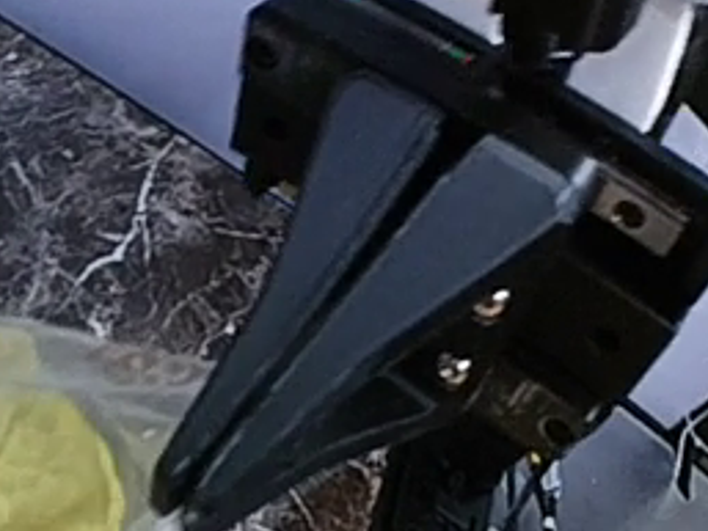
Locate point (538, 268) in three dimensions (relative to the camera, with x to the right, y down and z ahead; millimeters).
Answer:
(31, 0, 158)

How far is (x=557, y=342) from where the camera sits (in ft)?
0.622

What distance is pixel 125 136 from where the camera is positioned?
0.665 m

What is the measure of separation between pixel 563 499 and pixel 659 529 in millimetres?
119

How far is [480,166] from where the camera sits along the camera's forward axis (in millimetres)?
156

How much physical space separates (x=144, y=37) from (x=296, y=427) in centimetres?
66.3

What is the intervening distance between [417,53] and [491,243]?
0.042 metres

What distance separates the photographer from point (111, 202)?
0.607 metres

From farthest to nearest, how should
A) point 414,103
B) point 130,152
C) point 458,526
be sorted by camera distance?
point 130,152 → point 458,526 → point 414,103

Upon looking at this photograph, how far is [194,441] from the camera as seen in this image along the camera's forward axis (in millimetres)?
137

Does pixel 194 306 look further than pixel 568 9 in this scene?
Yes

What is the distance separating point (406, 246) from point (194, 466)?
1.87 inches

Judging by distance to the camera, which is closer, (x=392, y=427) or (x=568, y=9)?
(x=568, y=9)

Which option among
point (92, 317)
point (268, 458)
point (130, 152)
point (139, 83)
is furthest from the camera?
point (139, 83)

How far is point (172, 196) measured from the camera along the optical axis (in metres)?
0.650

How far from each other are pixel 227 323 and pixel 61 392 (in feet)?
1.363

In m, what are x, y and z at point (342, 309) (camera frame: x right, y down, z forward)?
(-0.002, 0.007, 0.146)

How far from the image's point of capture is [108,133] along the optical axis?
25.88 inches

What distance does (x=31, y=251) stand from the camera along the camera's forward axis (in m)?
0.534

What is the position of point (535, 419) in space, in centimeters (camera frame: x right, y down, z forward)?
(3.9, 3.1, 19.5)

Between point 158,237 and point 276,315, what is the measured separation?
1.568 feet

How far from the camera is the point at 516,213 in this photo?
6.02 inches

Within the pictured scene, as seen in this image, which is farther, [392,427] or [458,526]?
[458,526]
